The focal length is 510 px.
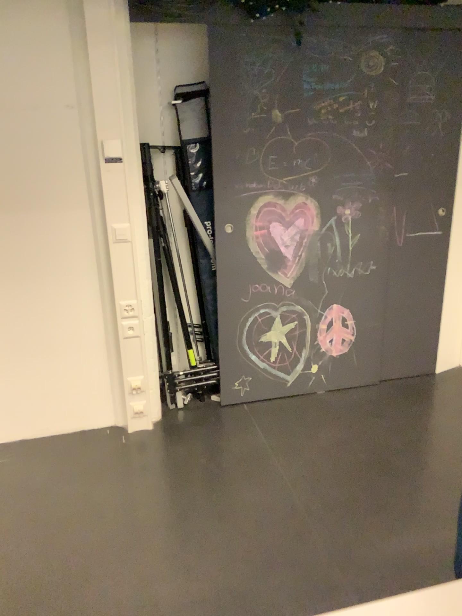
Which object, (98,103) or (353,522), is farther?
(98,103)

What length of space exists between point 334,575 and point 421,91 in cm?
240

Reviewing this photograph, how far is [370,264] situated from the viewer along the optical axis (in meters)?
2.96

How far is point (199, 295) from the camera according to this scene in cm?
296

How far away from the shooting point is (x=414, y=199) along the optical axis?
293cm

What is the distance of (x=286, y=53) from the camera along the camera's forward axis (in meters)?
2.50

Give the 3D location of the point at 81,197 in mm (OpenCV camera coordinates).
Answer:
(-714, -501, 2457)

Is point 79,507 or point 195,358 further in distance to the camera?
point 195,358

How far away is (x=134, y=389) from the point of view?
272 centimetres

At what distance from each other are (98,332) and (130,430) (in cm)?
57

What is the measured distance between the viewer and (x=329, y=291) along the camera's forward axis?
295 centimetres

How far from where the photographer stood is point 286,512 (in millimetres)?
2141

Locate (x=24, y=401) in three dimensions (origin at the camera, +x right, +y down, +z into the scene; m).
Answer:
(-1.09, 0.53, 2.69)

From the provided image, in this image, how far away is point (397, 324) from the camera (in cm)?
316

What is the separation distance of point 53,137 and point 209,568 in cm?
195

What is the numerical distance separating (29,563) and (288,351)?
170 cm

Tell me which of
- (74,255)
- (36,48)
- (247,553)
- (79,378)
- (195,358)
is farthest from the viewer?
(195,358)

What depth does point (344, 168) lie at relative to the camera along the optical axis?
9.02ft

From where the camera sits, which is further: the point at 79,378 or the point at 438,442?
the point at 79,378

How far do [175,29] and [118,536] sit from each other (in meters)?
2.42

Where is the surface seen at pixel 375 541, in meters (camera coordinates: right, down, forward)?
(0.56, 0.93, 1.97)

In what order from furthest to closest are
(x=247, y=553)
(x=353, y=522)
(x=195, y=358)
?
(x=195, y=358) → (x=353, y=522) → (x=247, y=553)

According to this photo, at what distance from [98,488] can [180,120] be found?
1.91 meters
